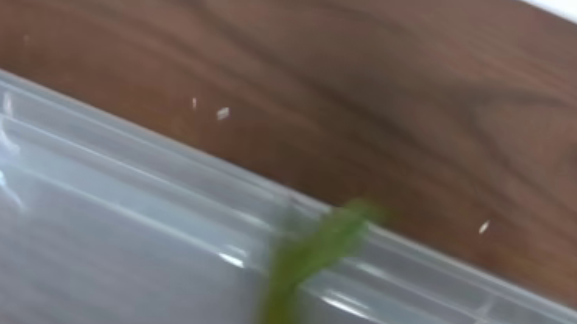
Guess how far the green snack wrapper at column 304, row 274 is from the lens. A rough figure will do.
26 centimeters
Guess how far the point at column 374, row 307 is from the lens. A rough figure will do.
26 centimeters
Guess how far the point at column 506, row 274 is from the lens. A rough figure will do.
28 centimeters
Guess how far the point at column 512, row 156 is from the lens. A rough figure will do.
31 centimeters
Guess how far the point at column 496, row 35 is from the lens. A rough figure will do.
34 centimeters
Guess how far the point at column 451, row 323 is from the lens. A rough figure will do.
26 centimeters
